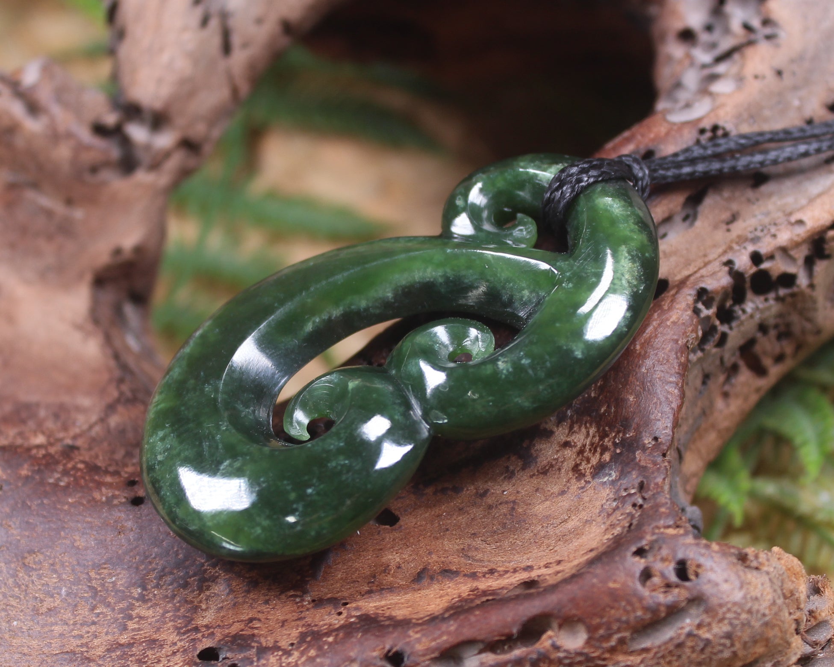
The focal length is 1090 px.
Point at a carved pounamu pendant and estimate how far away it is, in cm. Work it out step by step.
Position in the image: (421, 372)
Opposite edges: (150, 497), (650, 218)
Span in the image = √((650 - 150)² + (497 - 218)²) = 573 px
Physical span ≈ 5.0 cm
Distance = focal length × physical span / span in the image = 1090 × 5.0 / 573 = 9.5 cm
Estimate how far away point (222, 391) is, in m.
0.10
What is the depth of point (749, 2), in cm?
12.1
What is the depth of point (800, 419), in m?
0.14
